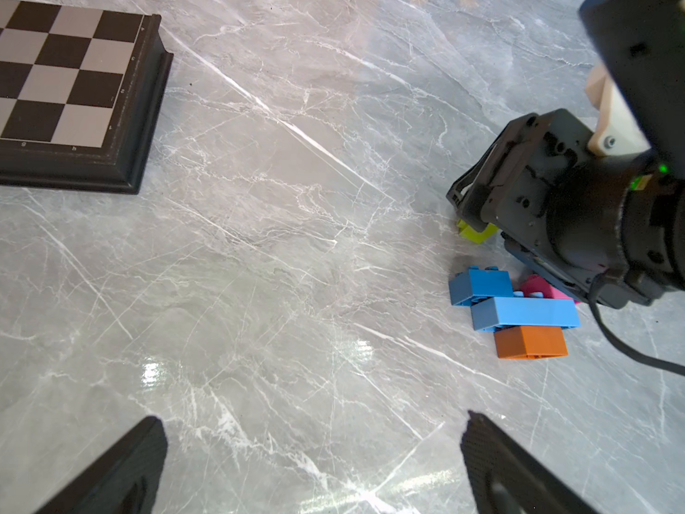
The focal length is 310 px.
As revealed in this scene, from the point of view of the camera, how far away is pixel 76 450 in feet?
0.607

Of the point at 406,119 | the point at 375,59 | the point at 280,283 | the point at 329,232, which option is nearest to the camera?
the point at 280,283

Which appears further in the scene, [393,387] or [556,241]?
[393,387]

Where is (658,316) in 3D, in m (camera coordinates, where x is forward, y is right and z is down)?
(0.298, 0.274, 0.049)

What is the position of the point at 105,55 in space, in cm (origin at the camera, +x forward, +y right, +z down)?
(24.7, -20.2, -16.1)

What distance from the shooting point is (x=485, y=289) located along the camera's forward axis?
24.1 cm

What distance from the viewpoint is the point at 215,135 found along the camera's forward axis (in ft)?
0.927

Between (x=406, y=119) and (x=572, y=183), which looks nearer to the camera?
(x=572, y=183)

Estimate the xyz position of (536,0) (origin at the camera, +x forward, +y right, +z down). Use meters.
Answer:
(0.445, 0.260, -0.326)

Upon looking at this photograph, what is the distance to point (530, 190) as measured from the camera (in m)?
0.181

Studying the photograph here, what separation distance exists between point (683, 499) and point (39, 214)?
52.4 cm

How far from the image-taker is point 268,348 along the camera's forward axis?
0.228 meters

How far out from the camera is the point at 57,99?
225 mm

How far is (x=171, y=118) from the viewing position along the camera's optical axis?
279 mm

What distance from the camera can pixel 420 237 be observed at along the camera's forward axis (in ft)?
0.931

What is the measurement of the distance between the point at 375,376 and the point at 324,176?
16.8 cm

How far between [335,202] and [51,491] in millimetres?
269

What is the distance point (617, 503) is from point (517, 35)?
457 mm

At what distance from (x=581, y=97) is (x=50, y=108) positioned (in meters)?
0.534

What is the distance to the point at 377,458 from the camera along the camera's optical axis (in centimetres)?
21.7

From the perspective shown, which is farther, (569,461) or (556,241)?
(569,461)

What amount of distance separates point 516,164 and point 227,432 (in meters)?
0.238

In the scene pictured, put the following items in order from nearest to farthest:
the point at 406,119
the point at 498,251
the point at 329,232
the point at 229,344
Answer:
1. the point at 229,344
2. the point at 329,232
3. the point at 498,251
4. the point at 406,119
